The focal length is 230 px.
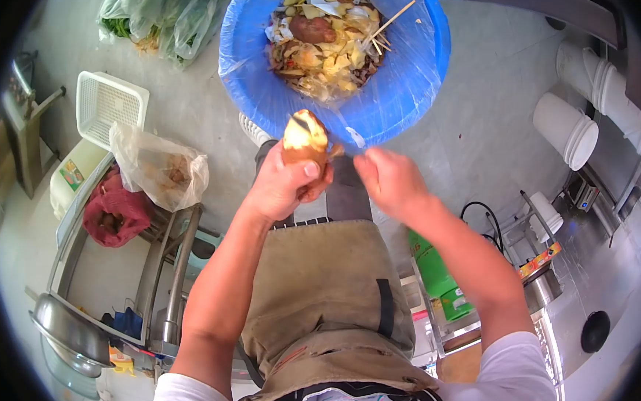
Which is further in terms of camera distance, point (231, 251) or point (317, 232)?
point (317, 232)

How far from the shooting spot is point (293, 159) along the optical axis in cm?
24.0

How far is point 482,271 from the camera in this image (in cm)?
24.1

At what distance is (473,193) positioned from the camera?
128.1cm

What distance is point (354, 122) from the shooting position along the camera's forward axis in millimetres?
486

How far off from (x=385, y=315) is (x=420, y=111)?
409 mm

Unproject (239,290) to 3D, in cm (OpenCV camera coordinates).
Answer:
(-11.2, 12.4, 27.8)

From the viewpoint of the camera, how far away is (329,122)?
19.68 inches

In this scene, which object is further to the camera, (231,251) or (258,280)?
(258,280)

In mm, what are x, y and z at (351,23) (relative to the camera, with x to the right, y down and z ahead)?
(67, -406, 401)

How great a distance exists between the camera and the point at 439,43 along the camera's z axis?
0.980 feet

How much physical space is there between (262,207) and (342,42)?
1.364ft

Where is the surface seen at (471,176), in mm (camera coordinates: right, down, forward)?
(927, -140, 1163)

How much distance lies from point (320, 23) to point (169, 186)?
899 millimetres

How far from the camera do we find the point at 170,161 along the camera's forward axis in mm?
856

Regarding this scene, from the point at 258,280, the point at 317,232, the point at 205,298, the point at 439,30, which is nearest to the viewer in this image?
the point at 205,298

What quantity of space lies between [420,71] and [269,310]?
1.888 feet

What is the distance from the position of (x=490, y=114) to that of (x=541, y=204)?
5.431 feet

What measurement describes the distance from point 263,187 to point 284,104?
28.2cm

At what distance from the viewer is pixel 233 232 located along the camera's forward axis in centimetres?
27.3

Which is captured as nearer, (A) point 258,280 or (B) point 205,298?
(B) point 205,298

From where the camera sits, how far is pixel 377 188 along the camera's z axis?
11.07 inches

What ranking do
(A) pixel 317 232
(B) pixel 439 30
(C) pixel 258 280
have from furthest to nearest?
1. (A) pixel 317 232
2. (C) pixel 258 280
3. (B) pixel 439 30
